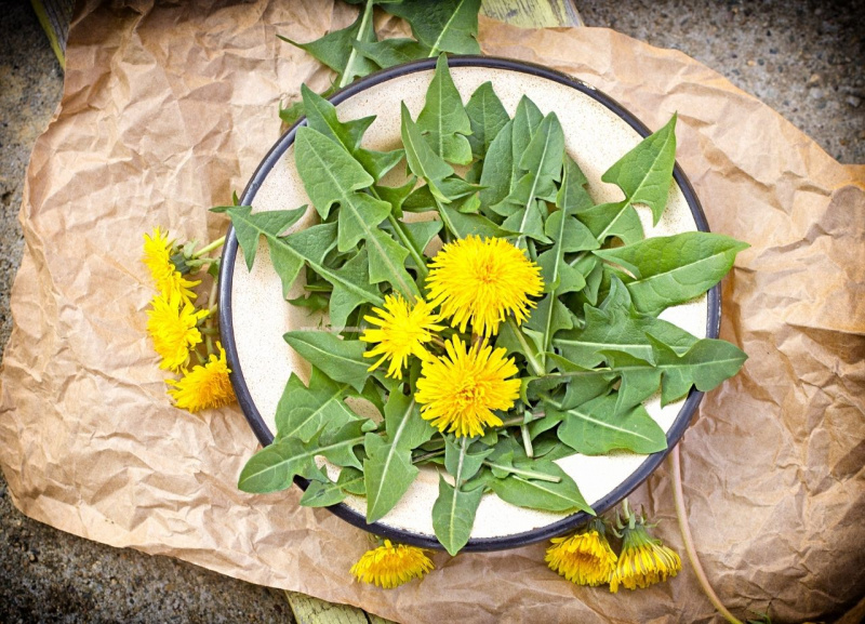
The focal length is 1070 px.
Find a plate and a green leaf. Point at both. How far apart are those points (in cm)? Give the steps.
Plate: at (276, 316), depth: about 44.7 cm
Green leaf: at (674, 267), depth: about 42.8 cm
Offset across the image: about 16.3 cm
Depth offset = 44.7 - 42.8 = 1.9 cm
Total distance = sqrt(offset across the image^2 + depth offset^2) = sqrt(16.3^2 + 1.9^2) = 16.4 cm
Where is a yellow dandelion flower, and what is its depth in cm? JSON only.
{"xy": [483, 283], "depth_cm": 41.1}
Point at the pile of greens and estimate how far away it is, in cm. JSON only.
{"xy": [551, 349], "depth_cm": 43.8}
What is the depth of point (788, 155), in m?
0.491
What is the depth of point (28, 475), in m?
0.503
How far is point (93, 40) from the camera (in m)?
0.497
